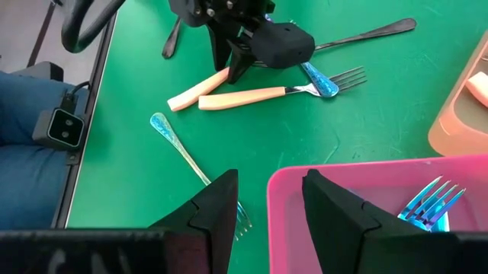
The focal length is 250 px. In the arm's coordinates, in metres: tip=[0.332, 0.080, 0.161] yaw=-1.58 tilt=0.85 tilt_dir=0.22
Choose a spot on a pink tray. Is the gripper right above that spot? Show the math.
Pink tray: at (358, 179)
Where the gripper would land: (297, 225)
Gap right in the image ≈ 0.059 m
Gap up in the image ≈ 0.035 m
Image right, in the arm's axes = (cos(yaw), sin(yaw)) = (cos(-1.58), sin(-1.58)) = (-0.009, -1.000)
Image up, in the arm's axes = (-sin(yaw), cos(yaw)) = (1.000, -0.009)
Move = gap right · image right + gap up · image up = 0.059 · (-0.009, -1.000) + 0.035 · (1.000, -0.009) = (0.034, -0.059) m
Target = tip + move = (0.332, 0.080) + (0.034, -0.059) = (0.366, 0.021) m
Distance to move = √(0.034² + (-0.059)²) = 0.068 m
Lined up (within 0.02 m)? 0.068 ≥ 0.02, so no
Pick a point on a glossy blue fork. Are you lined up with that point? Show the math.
Glossy blue fork: at (187, 159)
Where the gripper would land: (297, 225)
Gap right in the image ≈ -0.127 m
Gap up in the image ≈ 0.080 m
Image right, in the arm's axes = (cos(yaw), sin(yaw)) = (cos(-1.58), sin(-1.58)) = (-0.009, -1.000)
Image up, in the arm's axes = (-sin(yaw), cos(yaw)) = (1.000, -0.009)
Move = gap right · image right + gap up · image up = -0.127 · (-0.009, -1.000) + 0.080 · (1.000, -0.009) = (0.081, 0.126) m
Target = tip + move = (0.332, 0.080) + (0.081, 0.126) = (0.413, 0.206) m
Distance to move = √(0.081² + 0.126²) = 0.150 m
Lined up (within 0.02 m)? 0.150 ≥ 0.02, so no
